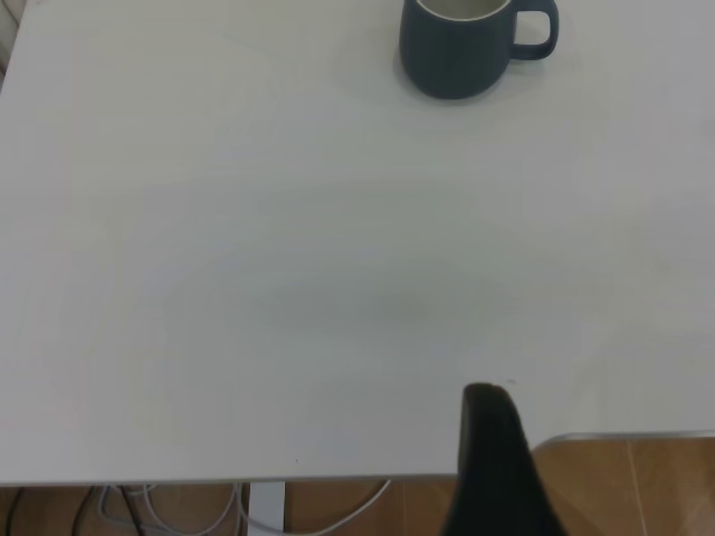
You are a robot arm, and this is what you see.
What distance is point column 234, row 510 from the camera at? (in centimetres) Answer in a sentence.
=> The camera is separated from point column 234, row 510 by 115.7cm.
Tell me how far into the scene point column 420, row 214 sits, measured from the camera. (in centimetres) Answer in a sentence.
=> Along the camera's viewing axis, point column 420, row 214 is 49.9cm out.
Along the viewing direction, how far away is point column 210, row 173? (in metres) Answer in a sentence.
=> The z-distance from the camera to point column 210, row 173 is 0.514m.
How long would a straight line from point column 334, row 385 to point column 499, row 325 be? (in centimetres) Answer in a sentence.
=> The estimated distance from point column 499, row 325 to point column 334, row 385 is 11.9cm.
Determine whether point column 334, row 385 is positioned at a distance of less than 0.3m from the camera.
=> No.
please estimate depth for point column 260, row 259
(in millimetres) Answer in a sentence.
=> Relative to the camera, point column 260, row 259 sits at a depth of 485mm.
